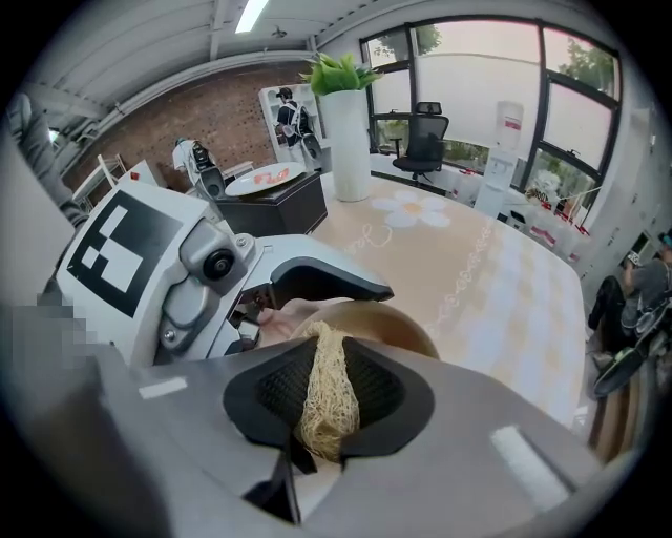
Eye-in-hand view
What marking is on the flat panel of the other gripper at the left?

It has a black square marker with a blocky white pattern inside it.

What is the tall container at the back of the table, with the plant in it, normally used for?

It is a vase, normally used for holding flowers or plants.

Which is the more faraway one, the spot at (347, 138) or the spot at (293, 145)? Use a full sentence.

Comparing how far the spot at (347, 138) and the spot at (293, 145) are from the camera, the farther is the spot at (293, 145).

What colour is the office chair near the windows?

Black

For my depth test, please say which of the spot at (366, 183) and the spot at (411, 153) is the farther object. Use a full sentence.

Checking the spot at (366, 183) against the spot at (411, 153), the farther from the camera turns out to be the spot at (411, 153).

The white vase located at (345, 126) nearer to the lens than the tan bowl located at (404, 324)?

No.

the depth at the spot at (399, 239)? No need to be exact. Use a full sentence.

From the viewpoint of this photo, the spot at (399, 239) is 10in away.

